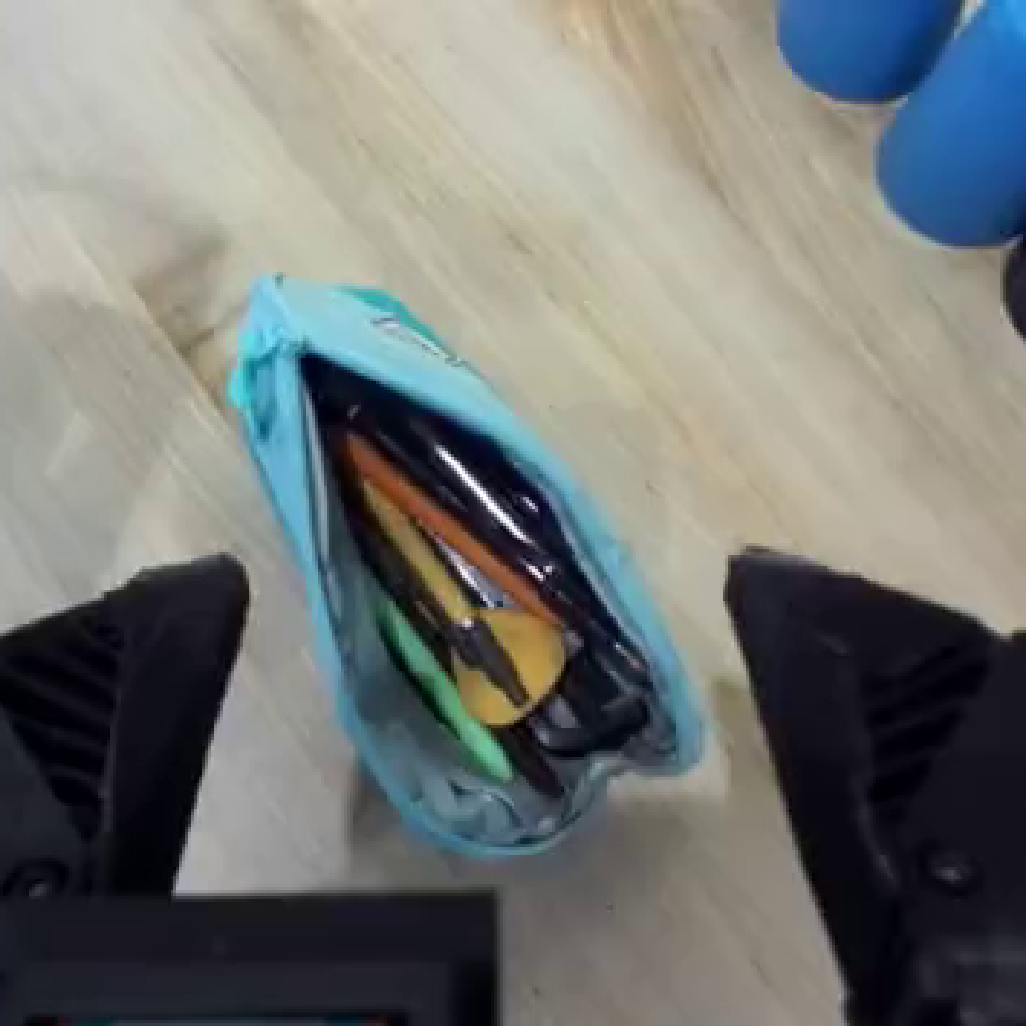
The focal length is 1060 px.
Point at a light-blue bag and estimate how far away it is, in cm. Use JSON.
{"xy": [336, 322], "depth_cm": 37.1}
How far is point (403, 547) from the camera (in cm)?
38.7
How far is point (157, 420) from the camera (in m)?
0.44
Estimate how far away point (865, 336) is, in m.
0.44
